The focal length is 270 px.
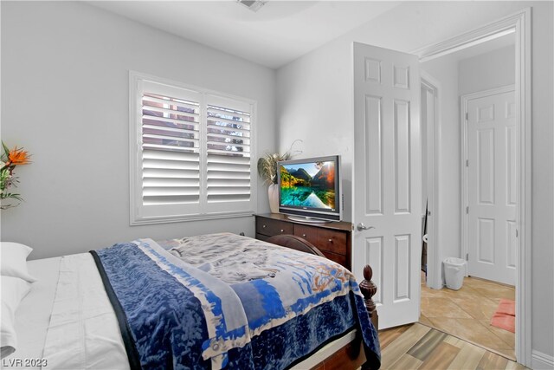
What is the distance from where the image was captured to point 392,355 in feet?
6.79

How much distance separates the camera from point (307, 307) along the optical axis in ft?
4.47

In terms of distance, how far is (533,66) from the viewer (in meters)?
1.89

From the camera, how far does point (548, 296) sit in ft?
6.02

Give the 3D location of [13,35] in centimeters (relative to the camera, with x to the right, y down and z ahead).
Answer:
(-225, -127, 230)

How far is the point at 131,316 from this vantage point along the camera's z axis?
1.04m

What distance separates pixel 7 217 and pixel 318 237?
2.75 meters

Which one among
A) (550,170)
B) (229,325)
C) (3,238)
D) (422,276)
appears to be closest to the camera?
(229,325)

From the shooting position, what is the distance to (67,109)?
8.30 ft

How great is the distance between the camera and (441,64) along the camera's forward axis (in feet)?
11.5

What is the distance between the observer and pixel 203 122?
3.38m

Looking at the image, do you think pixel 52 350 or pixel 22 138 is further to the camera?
pixel 22 138

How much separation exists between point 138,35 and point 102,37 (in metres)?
0.35

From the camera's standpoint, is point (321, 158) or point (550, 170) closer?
point (550, 170)

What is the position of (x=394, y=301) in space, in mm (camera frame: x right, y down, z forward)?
(1071, 1067, 2461)

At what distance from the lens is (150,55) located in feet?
9.84

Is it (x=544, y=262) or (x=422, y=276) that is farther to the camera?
(x=422, y=276)

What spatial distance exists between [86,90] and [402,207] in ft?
10.6

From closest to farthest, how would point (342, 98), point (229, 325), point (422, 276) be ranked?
point (229, 325) < point (342, 98) < point (422, 276)

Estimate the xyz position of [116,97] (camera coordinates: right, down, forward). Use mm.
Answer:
(-1660, -904, 2785)

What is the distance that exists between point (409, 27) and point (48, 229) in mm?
3858

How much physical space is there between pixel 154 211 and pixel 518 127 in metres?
3.37

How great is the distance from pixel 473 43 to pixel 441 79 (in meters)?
1.43
